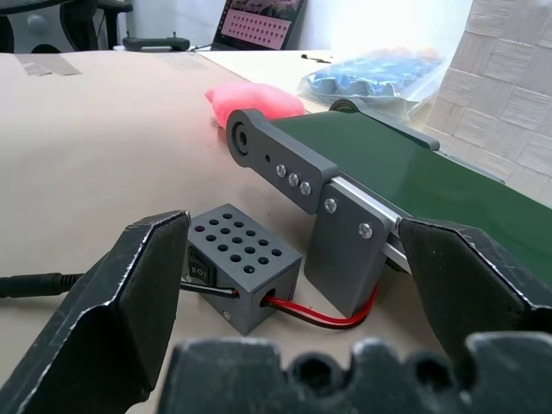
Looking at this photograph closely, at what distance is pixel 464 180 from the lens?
21.6 cm

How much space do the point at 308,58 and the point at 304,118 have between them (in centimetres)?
57.4

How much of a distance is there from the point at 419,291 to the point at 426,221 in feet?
0.06

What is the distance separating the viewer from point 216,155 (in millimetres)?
330

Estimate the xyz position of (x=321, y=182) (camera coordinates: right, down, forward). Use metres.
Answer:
(0.027, -0.012, 0.186)

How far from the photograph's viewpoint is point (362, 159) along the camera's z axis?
0.701 feet

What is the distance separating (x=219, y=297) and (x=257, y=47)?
0.96 m

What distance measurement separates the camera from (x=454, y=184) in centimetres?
20.9

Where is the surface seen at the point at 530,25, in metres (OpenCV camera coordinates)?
(0.217, -0.151, 0.285)

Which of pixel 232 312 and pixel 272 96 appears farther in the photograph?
pixel 272 96

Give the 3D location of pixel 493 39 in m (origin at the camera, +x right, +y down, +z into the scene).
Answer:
(0.201, -0.151, 0.307)

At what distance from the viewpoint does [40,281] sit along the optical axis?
0.576 feet

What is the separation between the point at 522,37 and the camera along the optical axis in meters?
0.29

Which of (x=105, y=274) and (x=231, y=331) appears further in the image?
(x=231, y=331)

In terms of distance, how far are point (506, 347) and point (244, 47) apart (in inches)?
43.66

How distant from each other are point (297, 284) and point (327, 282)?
0.02 metres

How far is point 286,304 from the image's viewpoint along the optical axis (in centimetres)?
18.1

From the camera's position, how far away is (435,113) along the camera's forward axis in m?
0.36

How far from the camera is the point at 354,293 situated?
0.621ft

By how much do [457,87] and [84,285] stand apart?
38.0 cm

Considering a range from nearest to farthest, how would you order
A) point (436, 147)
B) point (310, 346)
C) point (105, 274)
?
1. point (105, 274)
2. point (310, 346)
3. point (436, 147)

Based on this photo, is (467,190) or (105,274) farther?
(467,190)

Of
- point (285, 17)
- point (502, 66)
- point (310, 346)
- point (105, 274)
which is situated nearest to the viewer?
point (105, 274)
